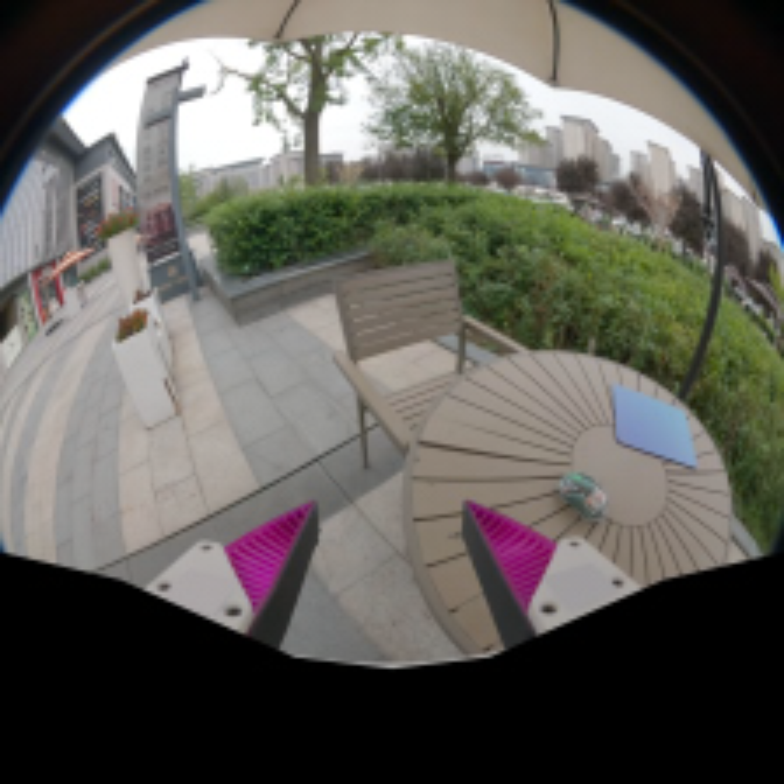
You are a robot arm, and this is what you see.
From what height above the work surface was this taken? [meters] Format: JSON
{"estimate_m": 0.397}

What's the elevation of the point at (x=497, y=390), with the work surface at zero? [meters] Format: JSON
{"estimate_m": 0.000}

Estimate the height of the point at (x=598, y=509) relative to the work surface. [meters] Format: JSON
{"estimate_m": 0.017}

